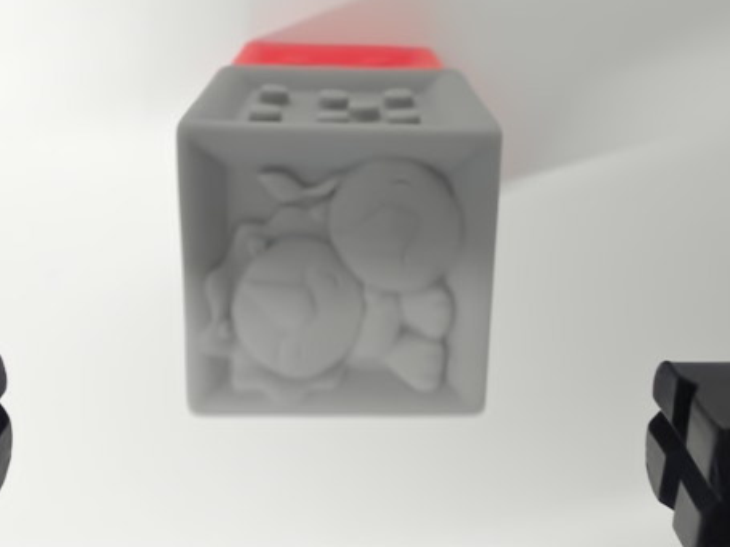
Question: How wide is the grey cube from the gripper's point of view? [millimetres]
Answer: About 52 mm.

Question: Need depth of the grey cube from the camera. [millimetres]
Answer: About 135 mm.

